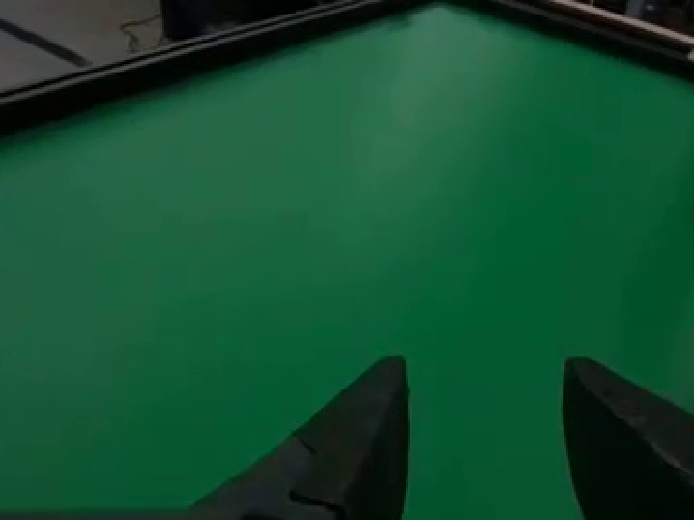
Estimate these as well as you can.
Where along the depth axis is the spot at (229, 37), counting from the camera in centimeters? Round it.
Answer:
51 cm
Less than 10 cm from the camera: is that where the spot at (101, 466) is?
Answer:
No
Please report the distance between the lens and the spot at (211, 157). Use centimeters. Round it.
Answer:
39 cm
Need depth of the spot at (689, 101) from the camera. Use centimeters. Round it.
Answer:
53 cm
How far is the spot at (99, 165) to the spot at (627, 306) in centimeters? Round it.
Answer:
30 cm
